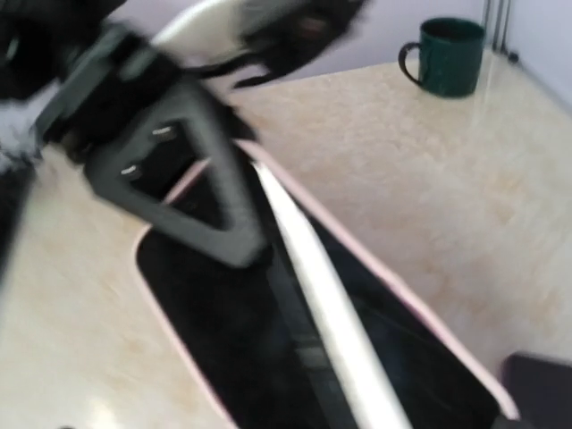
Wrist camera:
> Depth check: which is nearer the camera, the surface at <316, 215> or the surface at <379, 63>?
the surface at <316, 215>
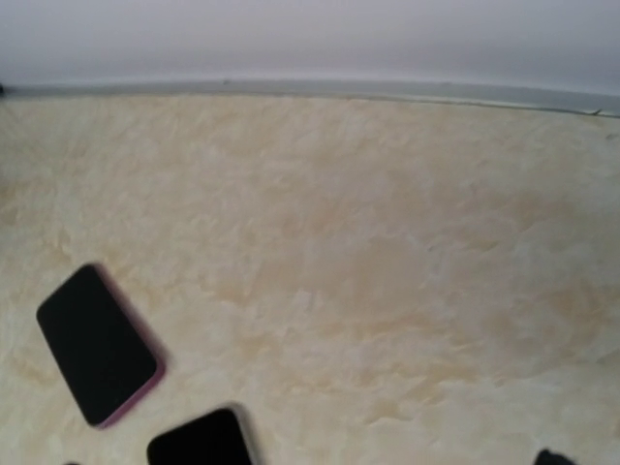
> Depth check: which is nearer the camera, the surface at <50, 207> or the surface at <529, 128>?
the surface at <529, 128>
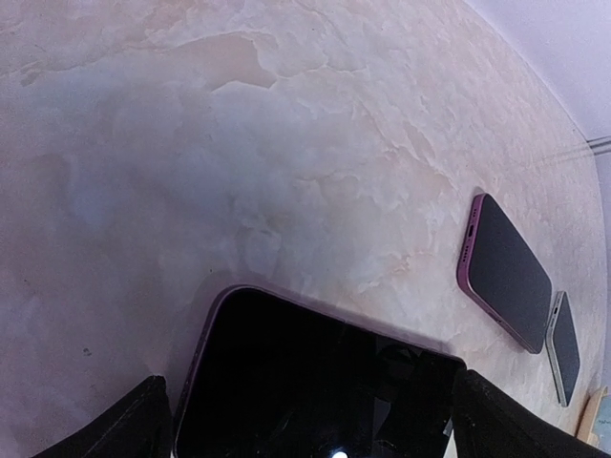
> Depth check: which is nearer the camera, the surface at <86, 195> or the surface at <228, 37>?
the surface at <86, 195>
